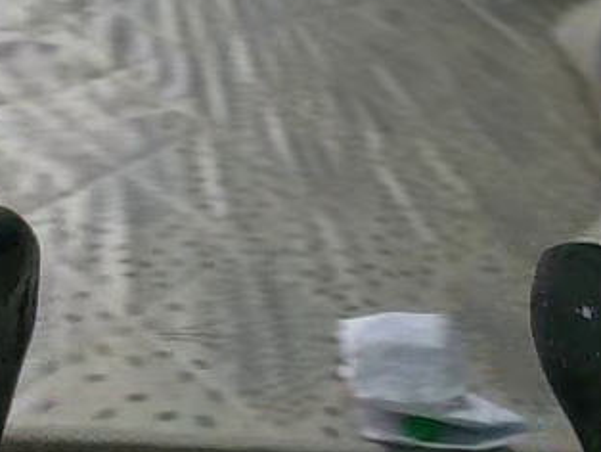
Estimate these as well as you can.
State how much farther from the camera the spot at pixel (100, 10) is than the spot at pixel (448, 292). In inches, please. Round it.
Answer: 7
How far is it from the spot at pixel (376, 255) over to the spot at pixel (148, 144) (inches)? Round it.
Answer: 7
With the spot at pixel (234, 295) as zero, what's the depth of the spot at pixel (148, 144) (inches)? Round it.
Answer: 4
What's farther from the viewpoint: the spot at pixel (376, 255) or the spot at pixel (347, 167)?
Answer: spot at pixel (347, 167)
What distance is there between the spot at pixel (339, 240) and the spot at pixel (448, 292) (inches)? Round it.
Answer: 3
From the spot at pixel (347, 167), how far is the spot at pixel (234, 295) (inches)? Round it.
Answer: 7
